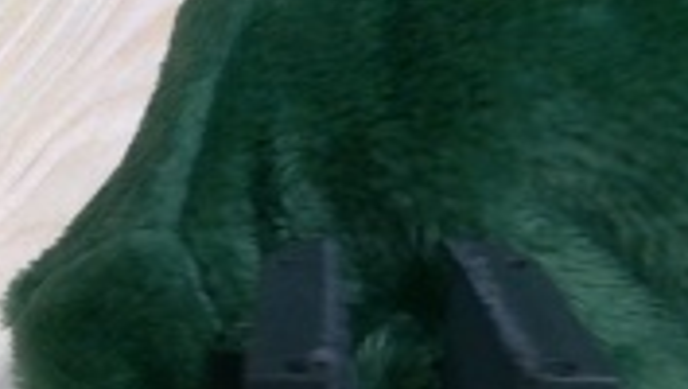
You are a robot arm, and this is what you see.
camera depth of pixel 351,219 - 4.3 in.
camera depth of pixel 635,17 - 4.6 in.
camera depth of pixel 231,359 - 3.5 in.
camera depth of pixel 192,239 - 4.3 in.
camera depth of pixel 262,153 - 4.5 in.
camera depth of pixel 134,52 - 8.2 in.
